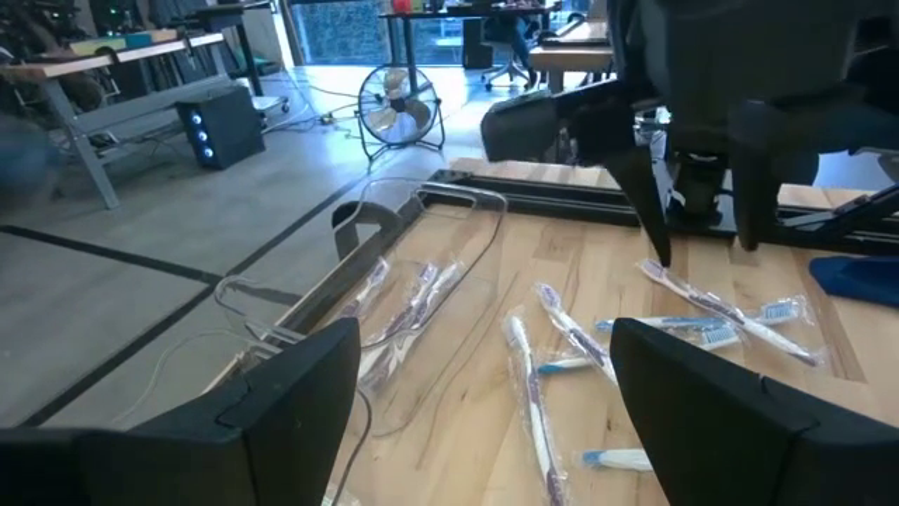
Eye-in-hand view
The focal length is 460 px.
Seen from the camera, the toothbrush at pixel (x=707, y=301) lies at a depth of 461 millimetres.
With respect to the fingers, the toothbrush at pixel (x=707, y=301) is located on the right.
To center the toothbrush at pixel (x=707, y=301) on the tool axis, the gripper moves 249 millimetres right and 144 millimetres down.
